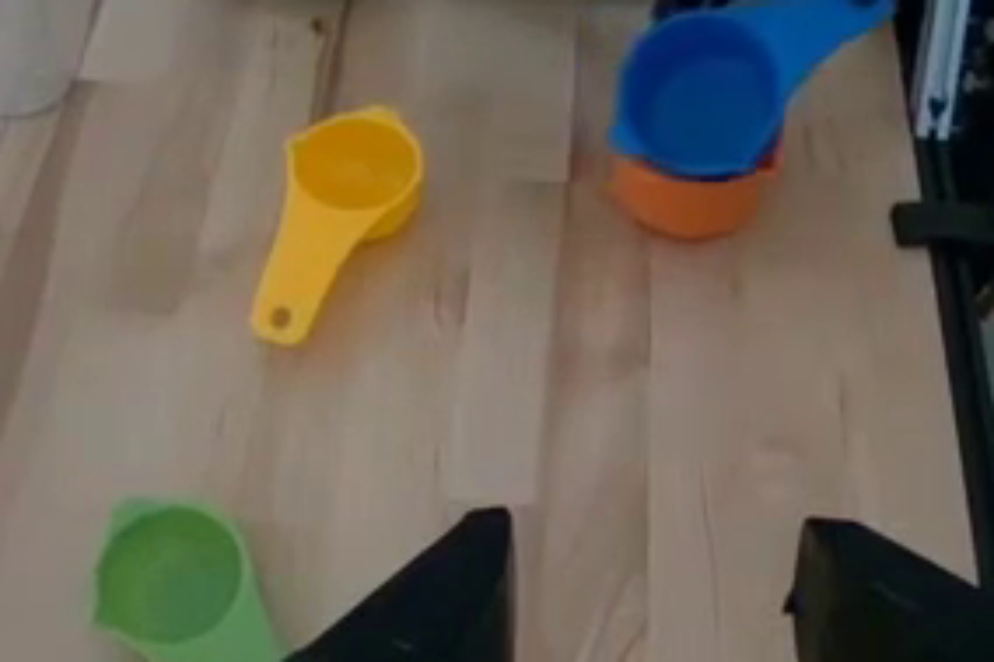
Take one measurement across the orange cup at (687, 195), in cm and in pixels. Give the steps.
Actual size ≈ 7.3 cm
Edge pixels: (618, 200), (761, 191)
Apparent size = sqrt((761 - 618)^2 + (200 - 191)^2) = 143 px
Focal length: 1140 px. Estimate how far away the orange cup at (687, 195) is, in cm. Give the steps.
Depth = focal length * actual size / apparent size = 1140 * 7.3 / 143 = 58.2 cm
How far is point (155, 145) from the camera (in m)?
0.61
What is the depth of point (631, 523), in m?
0.52
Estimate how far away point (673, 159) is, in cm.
56.0
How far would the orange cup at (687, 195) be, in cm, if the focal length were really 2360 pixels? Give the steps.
Depth = focal length * actual size / apparent size = 2360 * 7.3 / 143 = 120.5 cm
